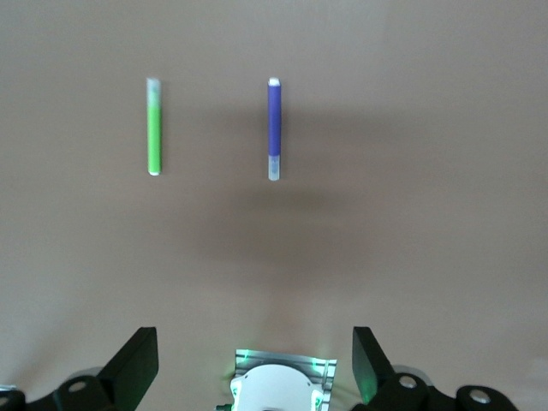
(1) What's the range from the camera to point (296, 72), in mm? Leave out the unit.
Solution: 396
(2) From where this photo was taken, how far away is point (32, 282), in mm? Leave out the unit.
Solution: 590
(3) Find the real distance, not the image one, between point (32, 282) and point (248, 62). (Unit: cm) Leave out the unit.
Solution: 54.3
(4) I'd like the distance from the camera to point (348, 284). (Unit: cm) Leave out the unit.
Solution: 53.6
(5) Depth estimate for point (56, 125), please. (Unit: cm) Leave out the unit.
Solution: 45.2
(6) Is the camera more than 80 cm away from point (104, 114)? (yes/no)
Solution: No
